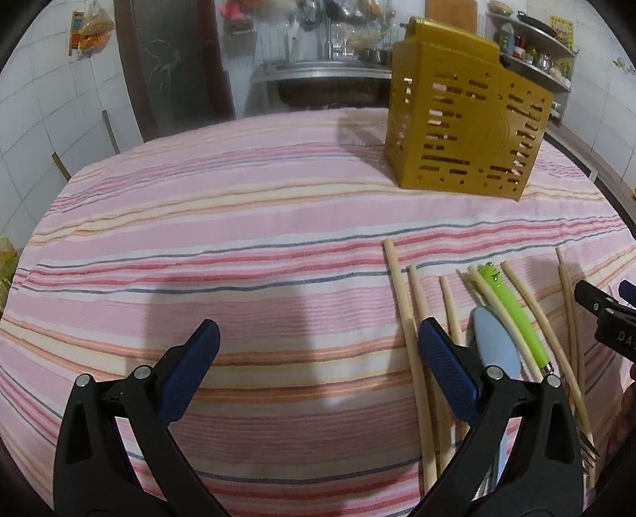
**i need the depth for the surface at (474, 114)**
In camera coordinates, the surface at (474, 114) has a depth of 146mm.

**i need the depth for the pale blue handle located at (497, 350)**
In camera coordinates, the pale blue handle located at (497, 350) has a depth of 98mm.

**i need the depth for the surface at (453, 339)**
In camera coordinates, the surface at (453, 339) has a depth of 114mm.

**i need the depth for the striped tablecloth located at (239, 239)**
In camera coordinates, the striped tablecloth located at (239, 239) has a depth of 164mm.

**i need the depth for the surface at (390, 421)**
In camera coordinates, the surface at (390, 421) has a depth of 91mm.

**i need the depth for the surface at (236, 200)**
In camera coordinates, the surface at (236, 200) has a depth of 191mm.

